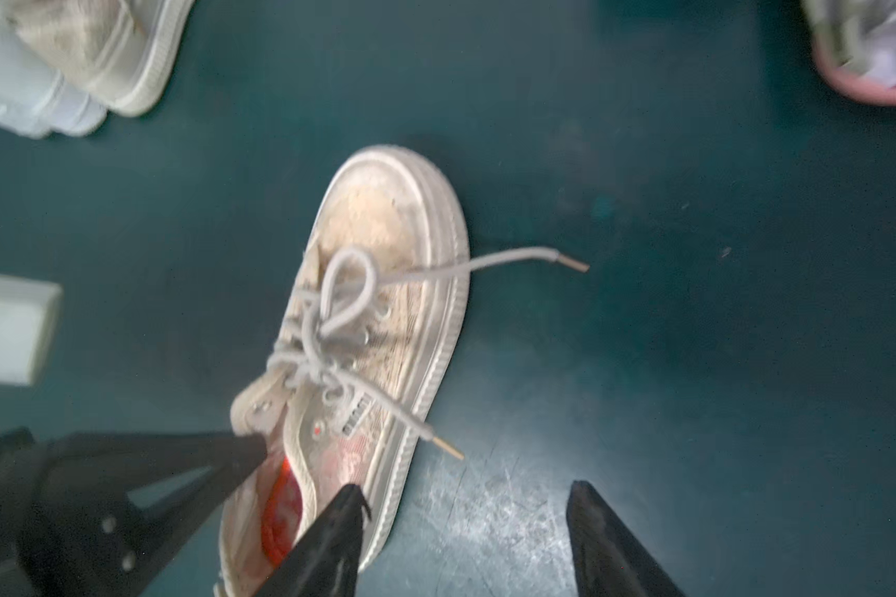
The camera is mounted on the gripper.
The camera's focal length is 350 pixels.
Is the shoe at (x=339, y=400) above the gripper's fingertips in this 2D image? yes
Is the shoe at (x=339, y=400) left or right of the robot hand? left
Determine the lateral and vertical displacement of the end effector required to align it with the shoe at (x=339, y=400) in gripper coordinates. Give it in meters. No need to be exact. 0.06 to the left and 0.03 down
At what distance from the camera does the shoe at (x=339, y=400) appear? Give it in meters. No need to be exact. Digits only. 0.18
